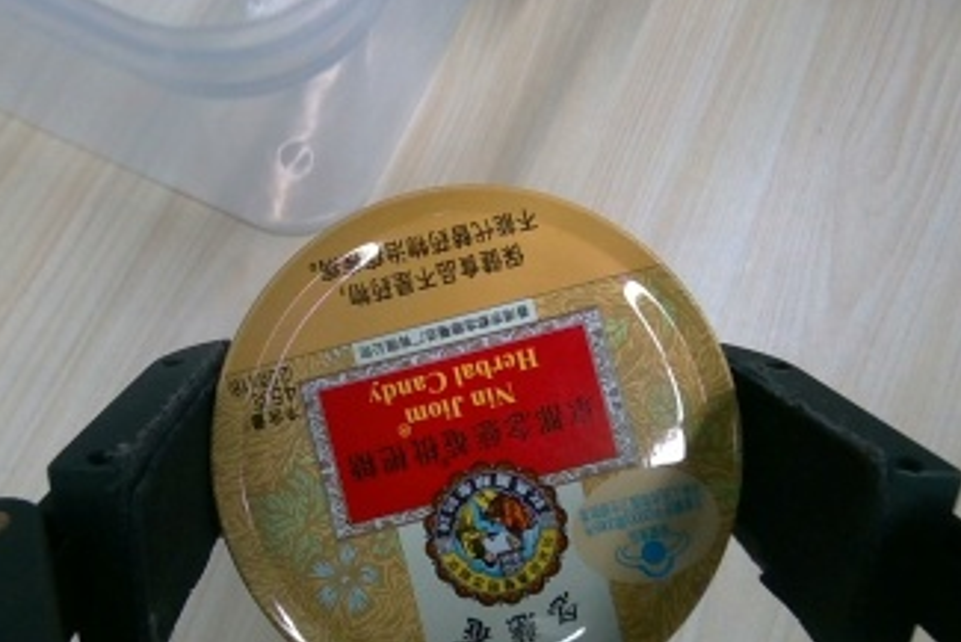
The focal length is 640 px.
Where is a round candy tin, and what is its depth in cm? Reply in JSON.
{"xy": [474, 451], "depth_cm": 8.0}
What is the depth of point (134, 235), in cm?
21.5
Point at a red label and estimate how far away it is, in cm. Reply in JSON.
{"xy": [501, 403], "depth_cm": 8.0}
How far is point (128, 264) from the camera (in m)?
0.213
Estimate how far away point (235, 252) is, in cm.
21.4
